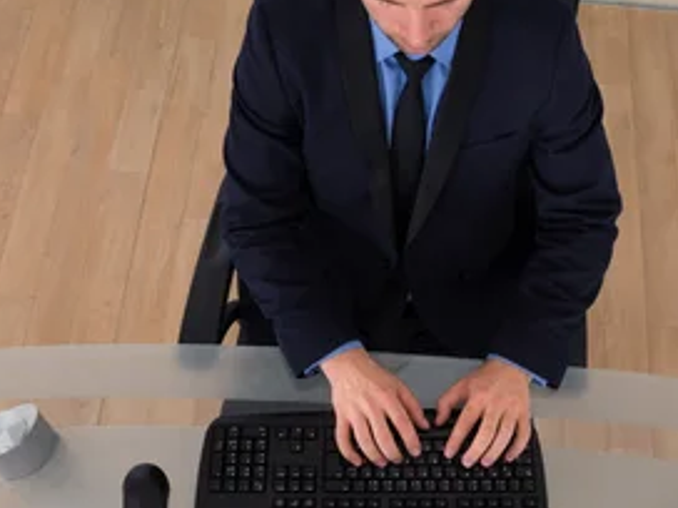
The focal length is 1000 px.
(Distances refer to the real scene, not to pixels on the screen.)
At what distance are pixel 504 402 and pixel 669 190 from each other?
143 cm

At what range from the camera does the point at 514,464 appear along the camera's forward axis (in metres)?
1.30

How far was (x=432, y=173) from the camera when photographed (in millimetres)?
1412

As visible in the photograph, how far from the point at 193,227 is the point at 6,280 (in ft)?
1.49

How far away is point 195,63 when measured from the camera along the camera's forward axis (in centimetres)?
278

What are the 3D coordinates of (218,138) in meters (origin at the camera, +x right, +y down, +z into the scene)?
(-0.31, -0.30, 2.65)

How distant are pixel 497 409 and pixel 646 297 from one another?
1.22 m

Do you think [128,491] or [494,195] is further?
[494,195]

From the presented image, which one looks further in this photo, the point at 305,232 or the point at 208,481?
the point at 305,232

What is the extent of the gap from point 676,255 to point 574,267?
1113 millimetres

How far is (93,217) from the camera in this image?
2.55m

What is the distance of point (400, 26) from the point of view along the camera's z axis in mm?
1211

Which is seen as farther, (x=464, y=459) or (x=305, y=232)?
(x=305, y=232)

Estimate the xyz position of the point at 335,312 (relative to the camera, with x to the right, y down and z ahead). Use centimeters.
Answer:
(0, 9, 148)

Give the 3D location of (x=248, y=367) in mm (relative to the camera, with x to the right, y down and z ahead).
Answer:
(-131, 166, 1470)

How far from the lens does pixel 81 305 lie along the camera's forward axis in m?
2.44

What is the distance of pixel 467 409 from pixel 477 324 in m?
0.33

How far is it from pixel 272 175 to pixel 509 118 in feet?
1.17

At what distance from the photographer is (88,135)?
8.78ft

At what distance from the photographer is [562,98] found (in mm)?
1377

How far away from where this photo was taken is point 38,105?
2.73m
